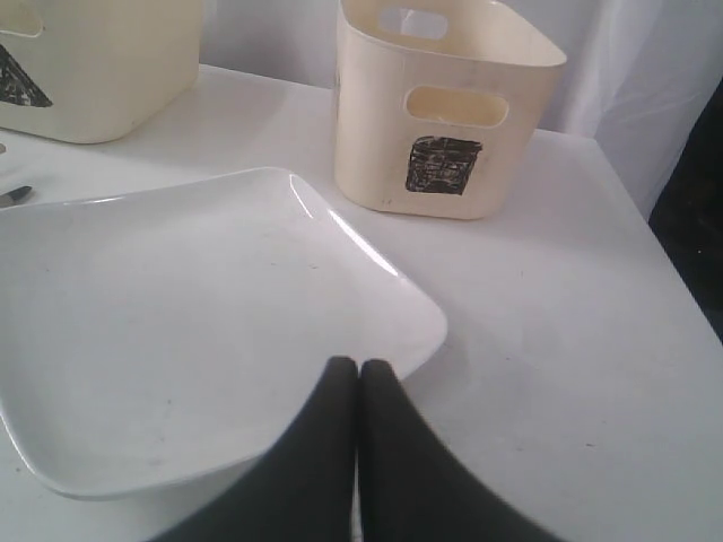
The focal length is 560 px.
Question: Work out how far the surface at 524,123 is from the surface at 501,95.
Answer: 3.7 centimetres

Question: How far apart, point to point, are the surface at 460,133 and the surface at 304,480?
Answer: 39.0 centimetres

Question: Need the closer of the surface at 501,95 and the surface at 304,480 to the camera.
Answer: the surface at 304,480

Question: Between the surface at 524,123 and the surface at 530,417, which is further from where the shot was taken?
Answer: the surface at 524,123

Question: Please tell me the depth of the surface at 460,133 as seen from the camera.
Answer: 43.4 centimetres

